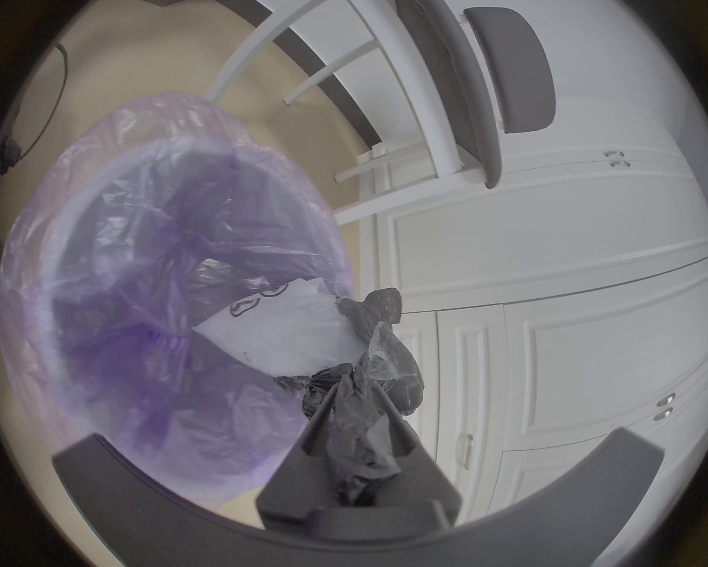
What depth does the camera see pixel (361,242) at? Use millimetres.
It's about 733 mm away.
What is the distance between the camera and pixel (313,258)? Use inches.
Approximately 7.1 in.
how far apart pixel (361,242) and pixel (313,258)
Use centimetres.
Approximately 57.3 cm.
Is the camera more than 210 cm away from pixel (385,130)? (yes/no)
no
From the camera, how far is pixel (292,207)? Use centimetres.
Its depth is about 15.3 cm.
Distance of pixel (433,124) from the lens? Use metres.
0.197 m, roughly.
